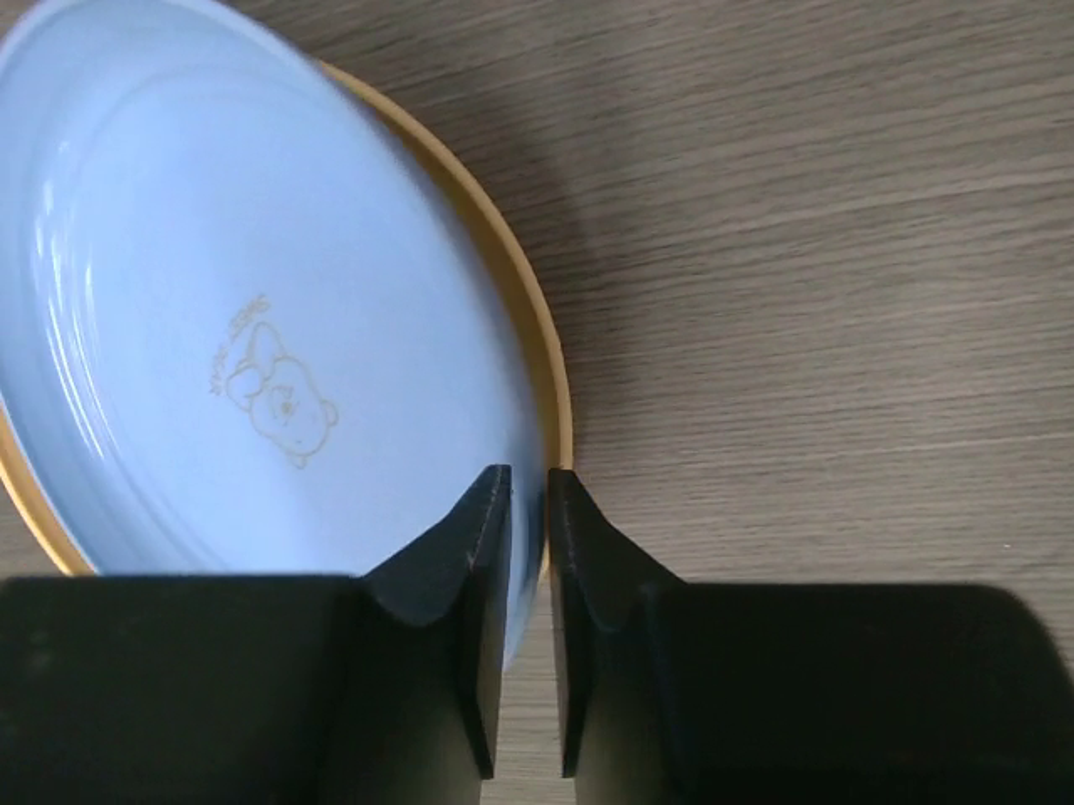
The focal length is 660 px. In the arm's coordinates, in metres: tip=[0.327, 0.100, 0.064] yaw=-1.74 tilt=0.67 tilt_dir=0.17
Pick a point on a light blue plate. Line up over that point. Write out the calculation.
Light blue plate: pixel (262, 369)
Where the gripper would land: (541, 462)
Gap right in the picture ≈ -0.091 m
Gap up in the picture ≈ 0.014 m
Picture right, in the arm's axes = (cos(yaw), sin(yaw)) = (cos(-1.74), sin(-1.74)) = (-0.168, -0.986)
Picture up, in the arm's axes = (-sin(yaw), cos(yaw)) = (0.986, -0.168)
Move = gap right × picture right + gap up × picture up = -0.091 × (-0.168, -0.986) + 0.014 × (0.986, -0.168) = (0.029, 0.087) m
New position = tip + move = (0.327, 0.100) + (0.029, 0.087) = (0.356, 0.187) m
Distance to move = √(0.029² + 0.087²) = 0.092 m
Lined up already (within 0.02 m)? 0.092 ≥ 0.02, so no
